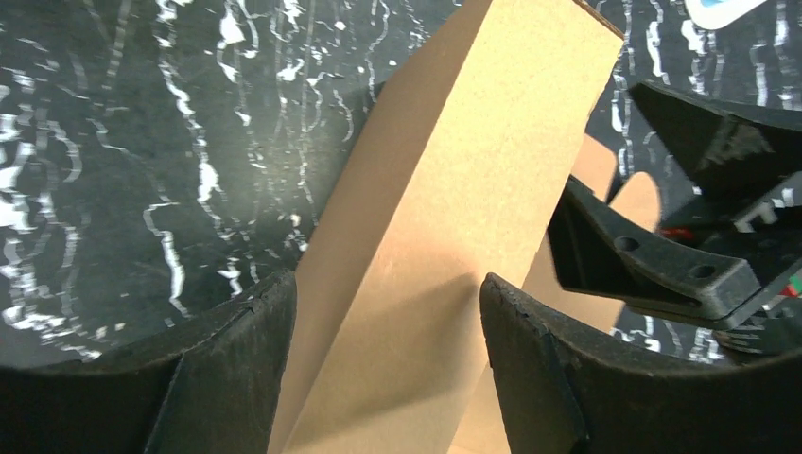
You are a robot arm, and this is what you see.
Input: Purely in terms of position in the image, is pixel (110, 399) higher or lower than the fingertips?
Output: lower
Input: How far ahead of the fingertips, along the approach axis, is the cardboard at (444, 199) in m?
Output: approximately 0.021 m
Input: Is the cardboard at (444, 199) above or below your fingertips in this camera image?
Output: above
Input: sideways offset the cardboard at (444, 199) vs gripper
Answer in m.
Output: right: 0.020 m
